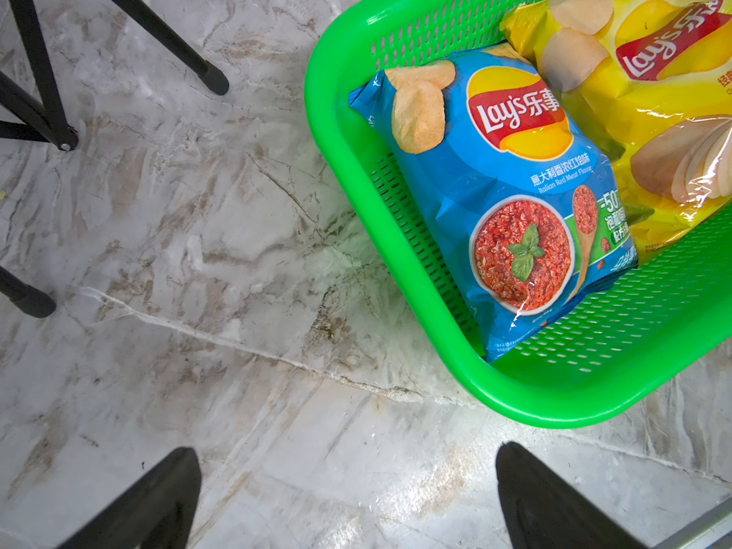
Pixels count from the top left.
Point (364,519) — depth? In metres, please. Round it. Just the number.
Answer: 0.22
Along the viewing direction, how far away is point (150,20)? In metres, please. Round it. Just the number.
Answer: 0.22
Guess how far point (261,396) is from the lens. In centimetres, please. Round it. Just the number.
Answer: 23
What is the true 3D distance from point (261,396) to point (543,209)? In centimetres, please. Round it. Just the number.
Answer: 23
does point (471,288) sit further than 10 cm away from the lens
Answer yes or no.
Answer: Yes.
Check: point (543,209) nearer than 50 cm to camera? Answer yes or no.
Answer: Yes.
